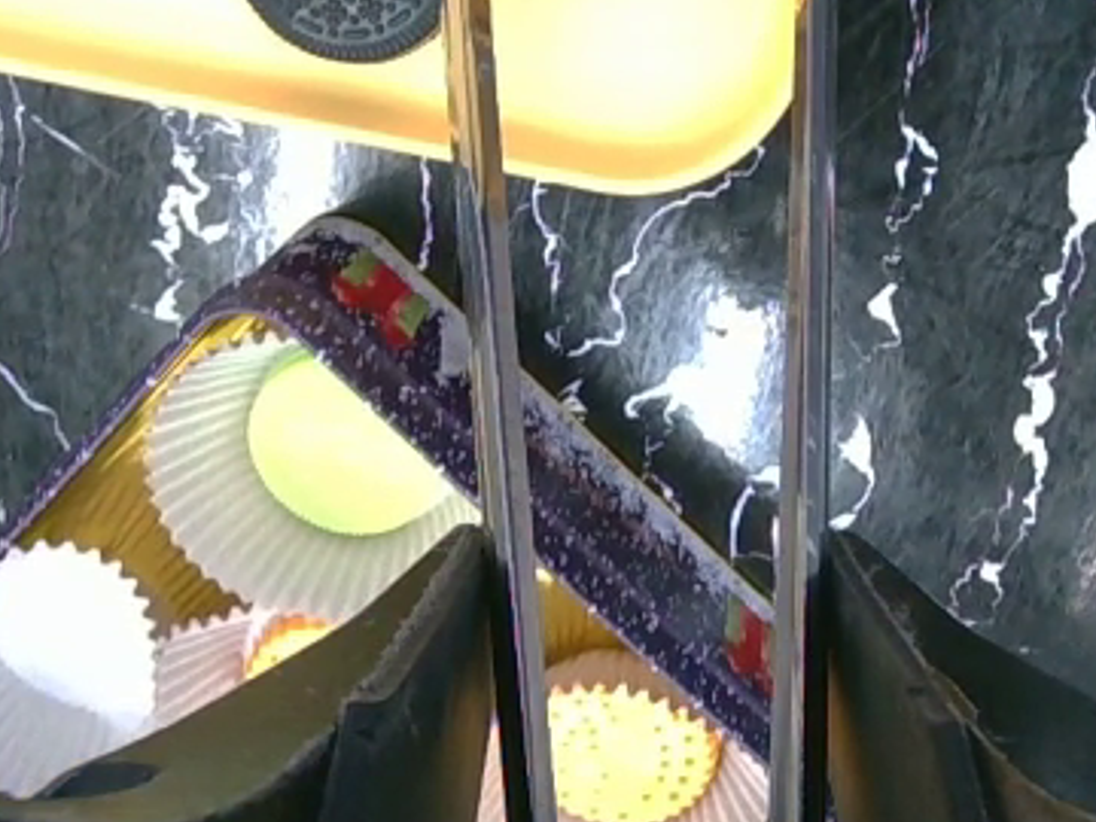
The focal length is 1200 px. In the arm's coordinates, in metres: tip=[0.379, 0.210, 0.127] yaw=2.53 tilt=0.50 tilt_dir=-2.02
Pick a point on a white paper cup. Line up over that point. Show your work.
White paper cup: pixel (28, 683)
Going straight down, the gripper lands at: (707, 289)
Error right in the picture ~ -0.164 m
Error up in the picture ~ -0.097 m
Picture right, in the arm's axes = (cos(yaw), sin(yaw)) = (cos(2.53), sin(2.53)) = (-0.819, 0.574)
Picture up, in the arm's axes = (-sin(yaw), cos(yaw)) = (-0.574, -0.819)
Move = error right * picture right + error up * picture up = -0.164 * (-0.819, 0.574) + (-0.097) * (-0.574, -0.819) = (0.190, -0.015) m
Goal = tip + move = (0.379, 0.210) + (0.190, -0.015) = (0.569, 0.195) m
Distance to move = sqrt(0.190**2 + (-0.015)**2) = 0.191 m
Already lined up (within 0.02 m)? 0.191 >= 0.02, so no
